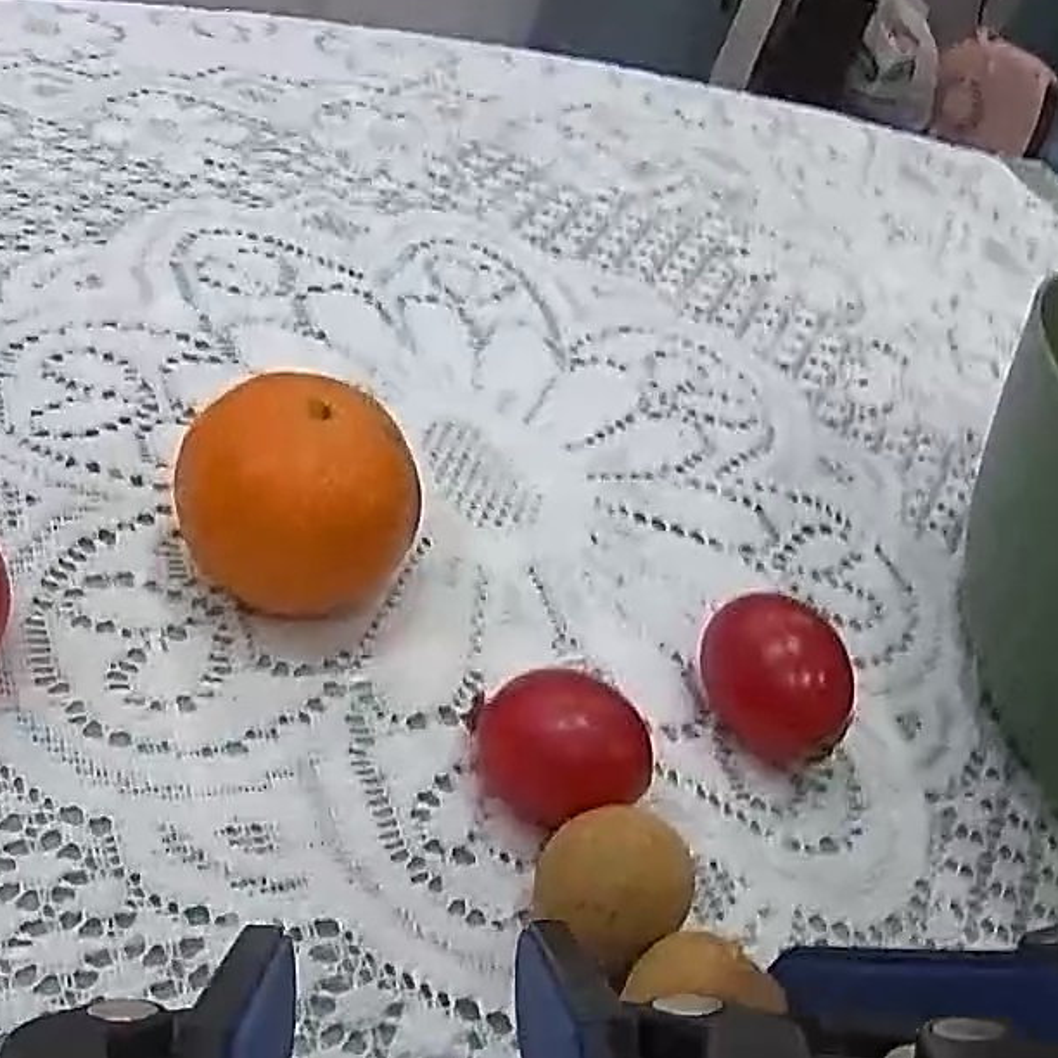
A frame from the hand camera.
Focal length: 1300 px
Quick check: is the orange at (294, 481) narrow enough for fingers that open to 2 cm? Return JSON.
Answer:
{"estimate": false}
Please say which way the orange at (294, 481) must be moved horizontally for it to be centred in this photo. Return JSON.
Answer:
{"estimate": "right"}
